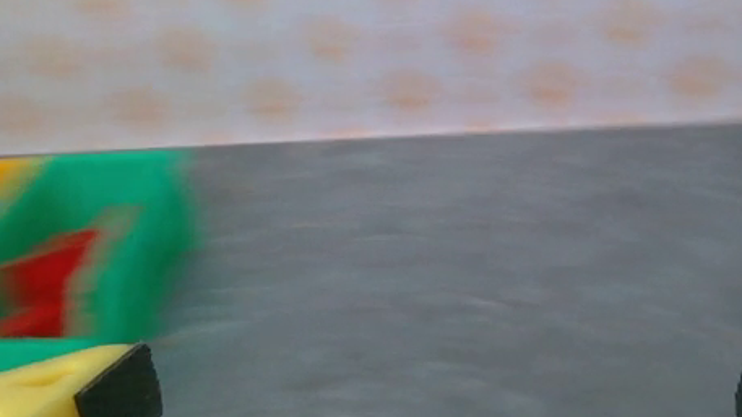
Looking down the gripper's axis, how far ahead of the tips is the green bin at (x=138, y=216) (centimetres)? 30.5 centimetres
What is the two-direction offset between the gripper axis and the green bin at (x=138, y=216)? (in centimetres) left: 21.5 centimetres and down: 17.2 centimetres
